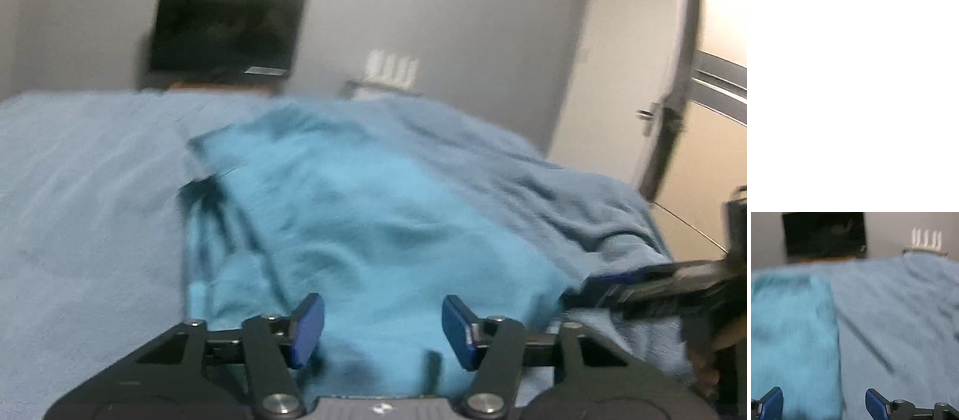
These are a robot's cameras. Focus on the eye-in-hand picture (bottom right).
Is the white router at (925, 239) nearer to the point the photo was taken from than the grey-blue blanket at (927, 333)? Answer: No.
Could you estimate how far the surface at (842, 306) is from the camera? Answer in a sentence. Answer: From the lens, the surface at (842, 306) is about 54.1 cm away.
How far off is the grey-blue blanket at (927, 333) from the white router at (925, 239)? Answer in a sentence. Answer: The distance from the white router at (925, 239) to the grey-blue blanket at (927, 333) is 182.0 cm.
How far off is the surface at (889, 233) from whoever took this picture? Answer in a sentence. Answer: Measured from the camera, the surface at (889, 233) is 192.4 cm away.
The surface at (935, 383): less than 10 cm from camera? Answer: No.
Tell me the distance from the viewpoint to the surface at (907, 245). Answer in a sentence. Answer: Relative to the camera, the surface at (907, 245) sits at a depth of 194.0 cm.
